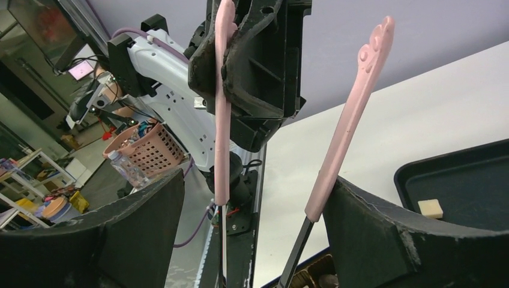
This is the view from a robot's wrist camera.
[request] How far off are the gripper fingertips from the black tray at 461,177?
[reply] From the end effector fingertips to the black tray at 461,177 it is 44.3 centimetres.
